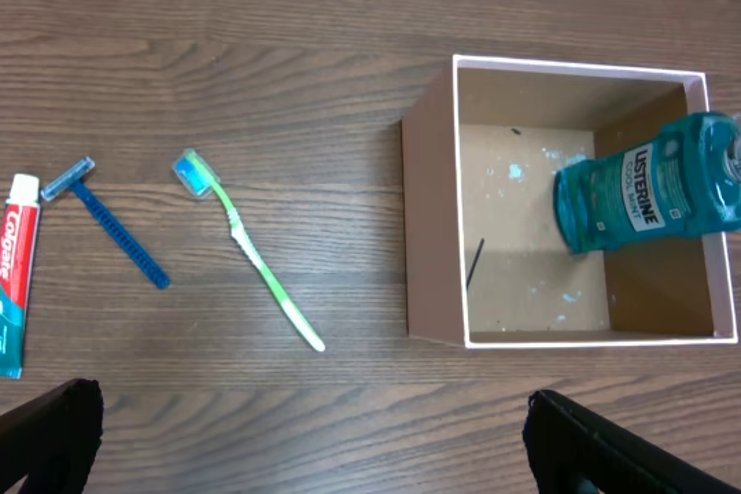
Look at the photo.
**Distance between end-effector fingertips and the blue razor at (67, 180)? In cm, please. Digits only.**
30.5

**Fingertips to the bottle at (659, 191), what's the distance? In cm, please. Digits only.**
31.0

**Are the gripper fingertips closer than 70 cm to the toothbrush at (192, 170)?**
yes

**For alignment with the toothpaste tube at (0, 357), is a rightward move of the end effector required?**
no

